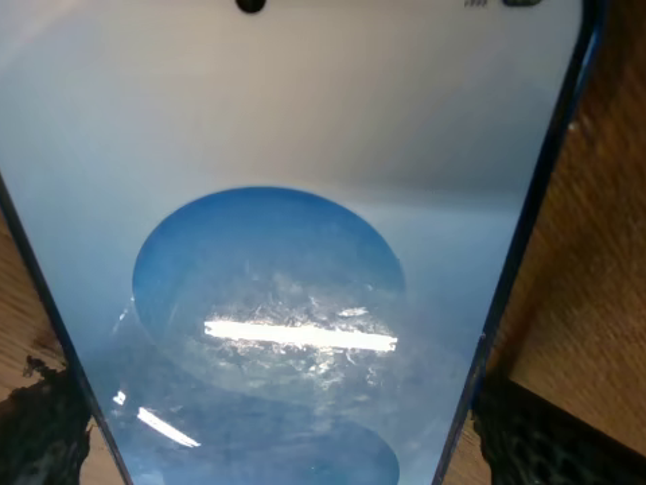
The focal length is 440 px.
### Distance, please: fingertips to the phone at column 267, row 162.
Approximately 5.6 cm.

